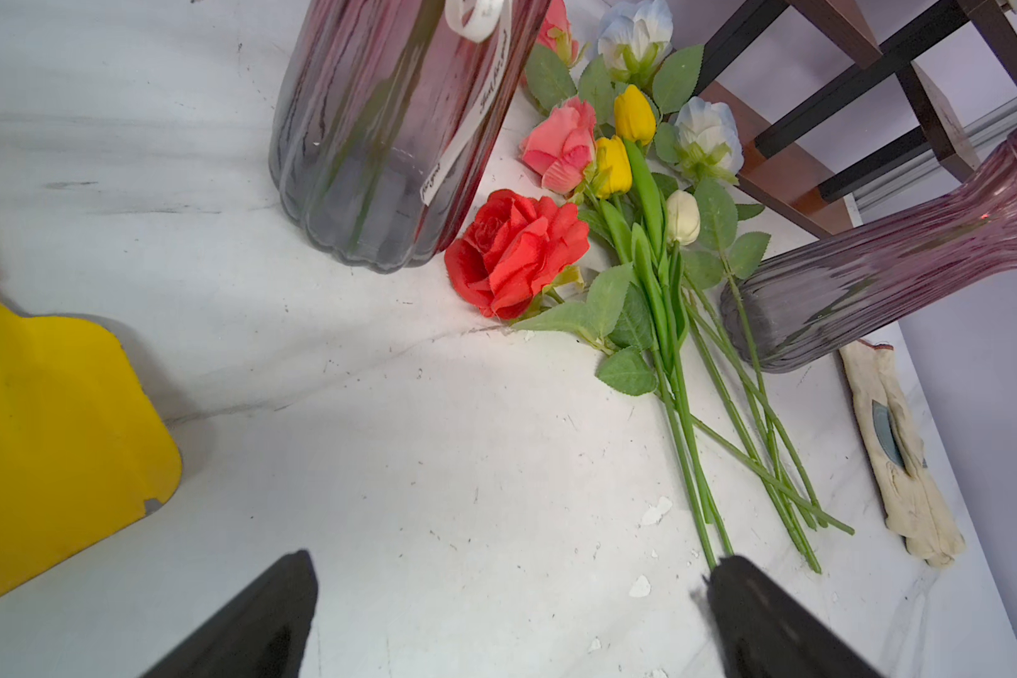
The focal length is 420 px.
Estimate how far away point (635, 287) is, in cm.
32.0
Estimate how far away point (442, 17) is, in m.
0.136
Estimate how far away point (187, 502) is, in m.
0.168
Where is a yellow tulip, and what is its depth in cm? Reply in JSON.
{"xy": [633, 113], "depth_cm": 36.3}
